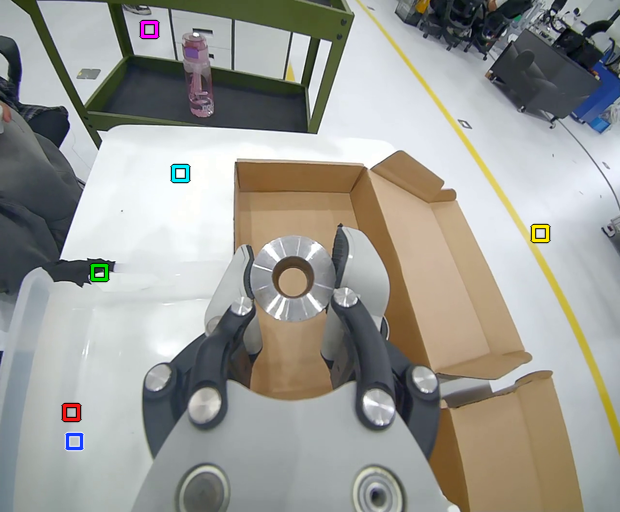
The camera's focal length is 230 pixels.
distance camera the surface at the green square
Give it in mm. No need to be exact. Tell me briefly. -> 221 mm, roughly.
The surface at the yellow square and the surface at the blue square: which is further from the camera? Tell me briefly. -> Farther: the surface at the yellow square
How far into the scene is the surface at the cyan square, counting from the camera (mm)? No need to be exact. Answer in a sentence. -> I'd say 403 mm.
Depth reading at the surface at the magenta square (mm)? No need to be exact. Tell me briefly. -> Maybe 1785 mm.
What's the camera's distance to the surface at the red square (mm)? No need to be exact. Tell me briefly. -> 232 mm.
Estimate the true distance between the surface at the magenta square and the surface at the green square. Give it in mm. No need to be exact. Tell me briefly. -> Approximately 2644 mm.
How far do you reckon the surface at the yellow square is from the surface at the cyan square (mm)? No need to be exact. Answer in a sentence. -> The distance is about 2155 mm.
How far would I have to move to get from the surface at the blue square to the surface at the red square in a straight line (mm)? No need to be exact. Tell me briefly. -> 30 mm or so.
